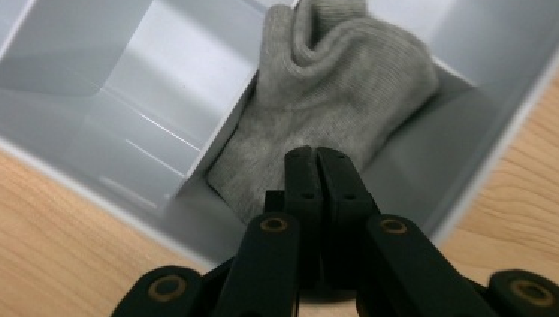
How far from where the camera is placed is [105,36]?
128 mm

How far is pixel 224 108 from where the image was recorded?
0.487ft

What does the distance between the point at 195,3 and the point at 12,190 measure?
120mm

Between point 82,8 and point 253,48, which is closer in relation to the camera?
point 82,8

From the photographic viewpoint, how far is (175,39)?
0.146 m

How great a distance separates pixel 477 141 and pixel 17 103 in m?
0.128

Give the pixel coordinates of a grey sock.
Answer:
(329, 111)

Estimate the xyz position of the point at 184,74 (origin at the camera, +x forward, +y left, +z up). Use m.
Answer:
(0.147, 0.042, 0.038)

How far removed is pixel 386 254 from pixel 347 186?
0.077 ft

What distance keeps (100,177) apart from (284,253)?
0.173ft

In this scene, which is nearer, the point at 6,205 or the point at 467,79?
the point at 467,79

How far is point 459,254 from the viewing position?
158 mm

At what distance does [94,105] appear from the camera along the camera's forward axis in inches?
5.50

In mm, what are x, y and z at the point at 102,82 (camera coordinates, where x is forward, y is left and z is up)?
(144, 78, 33)

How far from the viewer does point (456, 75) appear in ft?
0.324

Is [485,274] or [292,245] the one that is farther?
[485,274]

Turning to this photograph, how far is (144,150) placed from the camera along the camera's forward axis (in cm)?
13.7

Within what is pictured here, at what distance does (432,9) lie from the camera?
0.485 ft

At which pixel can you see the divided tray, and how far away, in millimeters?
(141,96), 147 millimeters
